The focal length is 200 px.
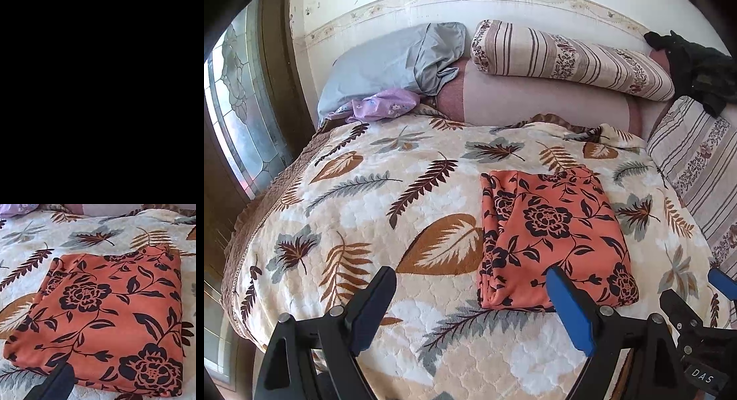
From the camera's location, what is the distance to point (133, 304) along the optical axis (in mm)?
281

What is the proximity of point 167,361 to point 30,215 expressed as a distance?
2.323 feet

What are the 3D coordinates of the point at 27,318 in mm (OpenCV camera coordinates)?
(-107, 24, 291)

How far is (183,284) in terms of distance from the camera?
0.360 m

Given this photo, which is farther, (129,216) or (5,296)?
(129,216)

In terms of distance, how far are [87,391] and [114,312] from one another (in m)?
0.112

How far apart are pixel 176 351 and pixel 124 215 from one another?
54.0 centimetres

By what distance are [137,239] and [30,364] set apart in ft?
1.298

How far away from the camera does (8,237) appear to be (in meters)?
0.637

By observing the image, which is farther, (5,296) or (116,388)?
(5,296)

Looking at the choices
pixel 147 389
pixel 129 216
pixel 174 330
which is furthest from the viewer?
pixel 129 216

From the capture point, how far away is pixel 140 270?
325 millimetres

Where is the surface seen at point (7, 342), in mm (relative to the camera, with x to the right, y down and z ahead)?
(-124, 52, 247)

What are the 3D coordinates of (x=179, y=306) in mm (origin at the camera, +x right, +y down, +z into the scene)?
(120, 7, 280)

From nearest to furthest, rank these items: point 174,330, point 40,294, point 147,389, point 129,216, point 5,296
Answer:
point 147,389
point 174,330
point 40,294
point 5,296
point 129,216

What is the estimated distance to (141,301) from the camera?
27.9 cm

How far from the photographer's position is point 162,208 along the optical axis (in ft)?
1.846

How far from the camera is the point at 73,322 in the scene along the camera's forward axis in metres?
0.276

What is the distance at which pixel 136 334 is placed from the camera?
9.59 inches

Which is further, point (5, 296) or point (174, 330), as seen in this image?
point (5, 296)

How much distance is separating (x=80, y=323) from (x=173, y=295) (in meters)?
0.141

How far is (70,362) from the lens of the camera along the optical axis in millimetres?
233

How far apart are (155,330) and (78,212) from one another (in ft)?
1.955
